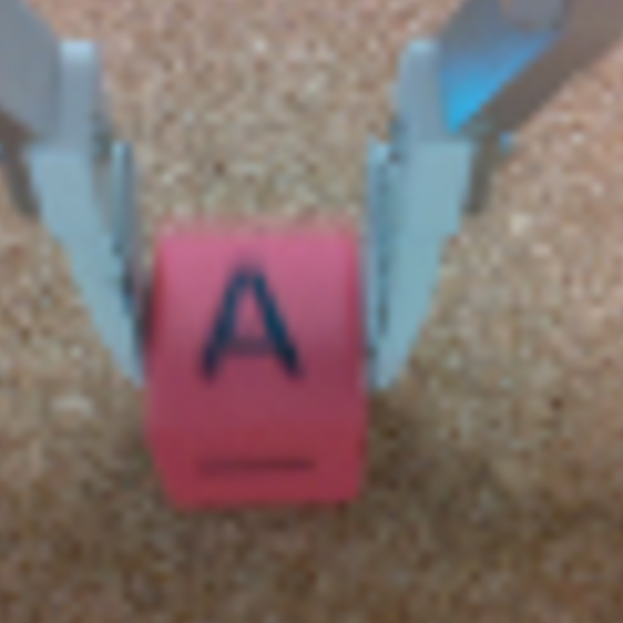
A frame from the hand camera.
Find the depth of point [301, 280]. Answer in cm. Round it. about 18 cm
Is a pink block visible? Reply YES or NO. YES
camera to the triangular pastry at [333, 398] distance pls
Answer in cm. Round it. triangular pastry not visible
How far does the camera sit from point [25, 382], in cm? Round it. about 21 cm
